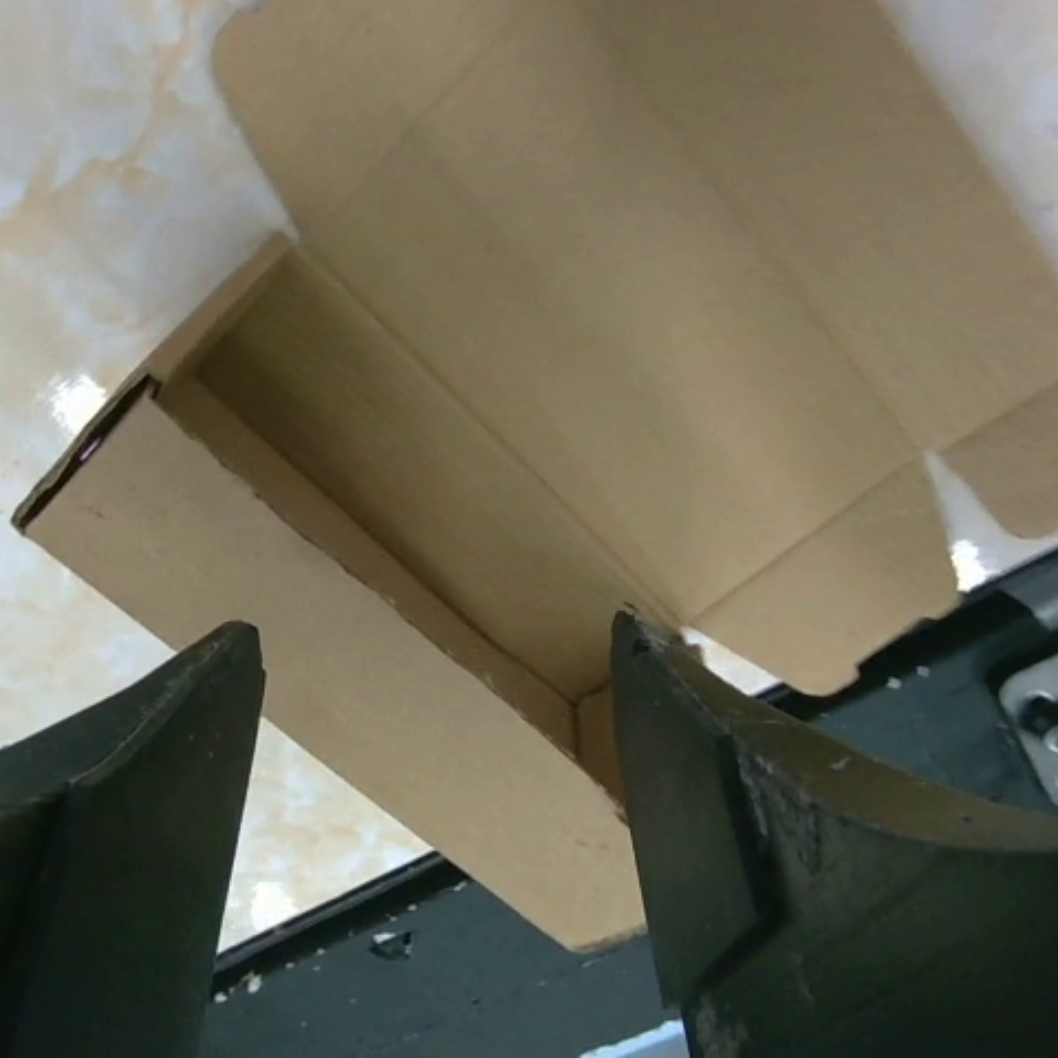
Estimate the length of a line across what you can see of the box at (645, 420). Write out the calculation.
Physical size ≈ 26.2 cm
Opposite edges: (229, 102), (910, 623)
Apparent size = √((910 - 229)² + (623 - 102)²) = 857 px
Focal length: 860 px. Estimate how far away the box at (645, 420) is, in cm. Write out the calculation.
Depth = focal length × physical size / apparent size = 860 × 26.2 / 857 = 26.3 cm
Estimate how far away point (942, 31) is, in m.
0.210
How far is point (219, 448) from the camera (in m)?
0.159
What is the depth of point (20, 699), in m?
0.307
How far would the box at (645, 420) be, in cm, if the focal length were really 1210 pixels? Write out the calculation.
Depth = focal length × physical size / apparent size = 1210 × 26.2 / 857 = 37.0 cm
